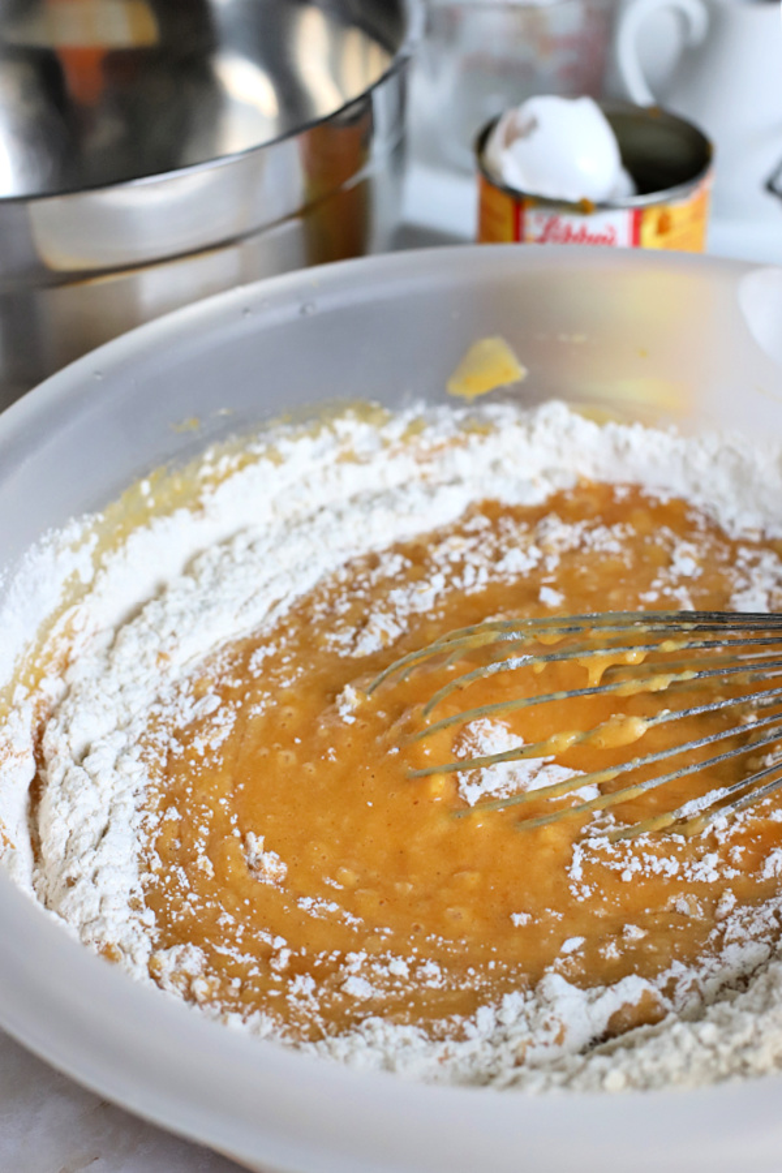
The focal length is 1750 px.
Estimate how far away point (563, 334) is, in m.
0.56
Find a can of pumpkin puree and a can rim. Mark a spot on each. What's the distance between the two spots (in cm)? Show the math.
Can of pumpkin puree: pixel (622, 219), depth ≈ 56.3 cm
Can rim: pixel (610, 202), depth ≈ 55.9 cm
Difference in the image plane ≈ 0.6 cm
Depth difference = 56.3 − 55.9 = 0.4 cm
Distance = √(difference in the image plane² + depth difference²) = √(0.6² + 0.4²) = 0.7 cm
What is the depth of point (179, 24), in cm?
63.3
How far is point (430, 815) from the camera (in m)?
0.47
